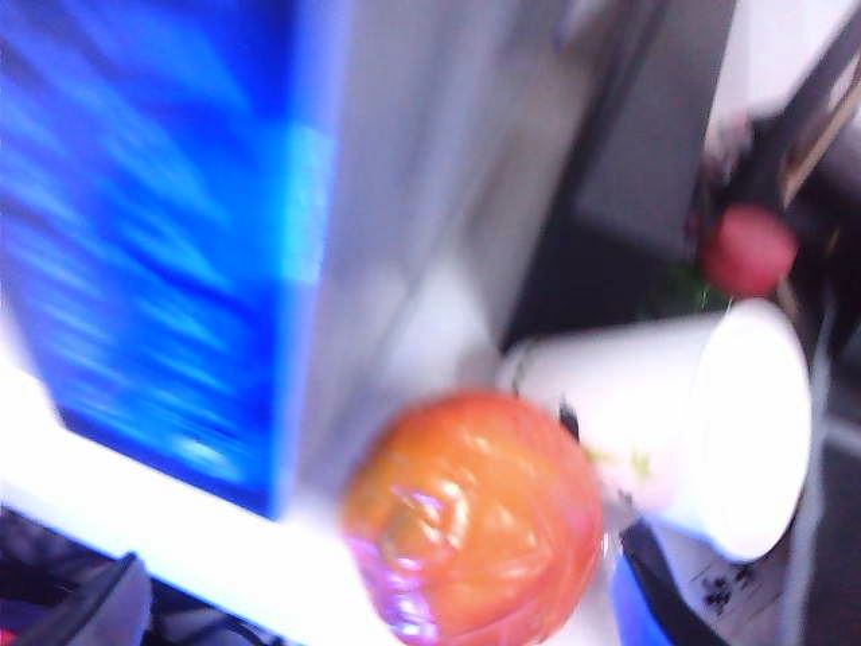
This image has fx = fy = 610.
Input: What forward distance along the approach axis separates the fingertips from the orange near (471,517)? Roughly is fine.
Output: 4 cm
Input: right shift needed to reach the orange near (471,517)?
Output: Yep
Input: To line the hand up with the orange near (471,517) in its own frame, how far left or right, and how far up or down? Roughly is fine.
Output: Right 2 cm, down 4 cm
